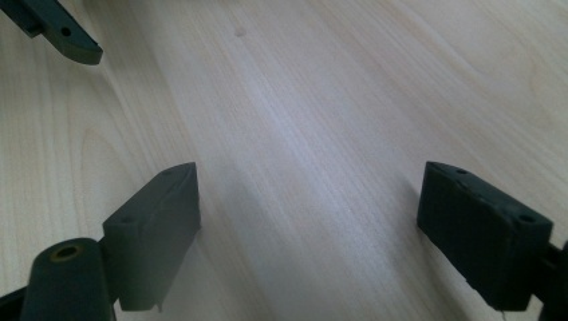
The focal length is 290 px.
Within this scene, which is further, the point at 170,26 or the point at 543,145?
the point at 170,26

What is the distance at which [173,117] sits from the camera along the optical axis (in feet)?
0.41

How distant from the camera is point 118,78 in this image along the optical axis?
13.6cm

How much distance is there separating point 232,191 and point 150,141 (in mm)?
43

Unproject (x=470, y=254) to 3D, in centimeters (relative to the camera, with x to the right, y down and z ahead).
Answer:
(4.5, 2.3, 7.0)

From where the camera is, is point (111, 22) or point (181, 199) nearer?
point (181, 199)

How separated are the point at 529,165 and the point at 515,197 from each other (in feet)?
0.05

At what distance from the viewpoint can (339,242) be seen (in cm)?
10.1

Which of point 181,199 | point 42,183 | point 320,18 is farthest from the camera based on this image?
point 320,18

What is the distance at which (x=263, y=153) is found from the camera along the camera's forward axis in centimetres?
11.6

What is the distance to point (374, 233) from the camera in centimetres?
10.2

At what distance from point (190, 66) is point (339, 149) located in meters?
0.08

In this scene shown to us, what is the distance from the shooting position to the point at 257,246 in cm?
10.2

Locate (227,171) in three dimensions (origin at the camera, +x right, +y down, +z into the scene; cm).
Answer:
(-2.2, 0.5, 11.4)

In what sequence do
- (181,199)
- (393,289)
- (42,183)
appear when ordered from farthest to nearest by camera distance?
(42,183), (393,289), (181,199)

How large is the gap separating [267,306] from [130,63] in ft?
0.41

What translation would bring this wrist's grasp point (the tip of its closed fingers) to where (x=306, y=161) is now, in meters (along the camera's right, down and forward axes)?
(0.000, -0.006, 0.002)

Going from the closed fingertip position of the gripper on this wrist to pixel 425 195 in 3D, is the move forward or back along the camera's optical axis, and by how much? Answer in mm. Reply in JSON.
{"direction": "back", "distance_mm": 26}

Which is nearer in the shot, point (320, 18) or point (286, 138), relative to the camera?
point (286, 138)

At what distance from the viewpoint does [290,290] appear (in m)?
0.10

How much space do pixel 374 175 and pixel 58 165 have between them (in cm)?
12.7

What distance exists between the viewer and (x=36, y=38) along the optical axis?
14.9 cm

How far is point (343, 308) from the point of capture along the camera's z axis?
0.09 m

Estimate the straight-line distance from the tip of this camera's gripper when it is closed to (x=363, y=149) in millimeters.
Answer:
25

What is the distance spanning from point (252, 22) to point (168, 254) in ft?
0.40

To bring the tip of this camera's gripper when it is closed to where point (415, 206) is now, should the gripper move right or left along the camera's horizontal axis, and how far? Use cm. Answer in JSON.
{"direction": "right", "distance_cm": 3.9}

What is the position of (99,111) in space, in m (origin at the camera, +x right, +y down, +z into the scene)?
(-0.081, -0.022, 0.128)
